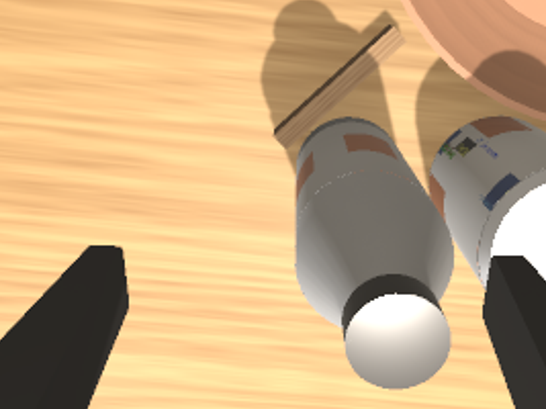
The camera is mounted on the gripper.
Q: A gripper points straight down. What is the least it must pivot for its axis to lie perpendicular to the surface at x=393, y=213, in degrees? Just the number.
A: 66
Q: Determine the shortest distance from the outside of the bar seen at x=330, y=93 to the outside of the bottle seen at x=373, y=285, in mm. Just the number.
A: 5
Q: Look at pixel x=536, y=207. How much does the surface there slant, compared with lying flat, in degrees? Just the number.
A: 0
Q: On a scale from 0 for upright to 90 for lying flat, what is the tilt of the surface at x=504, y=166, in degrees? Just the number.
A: 0
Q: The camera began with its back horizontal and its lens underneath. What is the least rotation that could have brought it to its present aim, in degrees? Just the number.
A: 19
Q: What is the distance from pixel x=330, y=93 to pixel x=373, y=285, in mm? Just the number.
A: 162
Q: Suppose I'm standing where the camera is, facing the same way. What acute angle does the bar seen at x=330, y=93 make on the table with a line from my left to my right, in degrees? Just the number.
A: 43
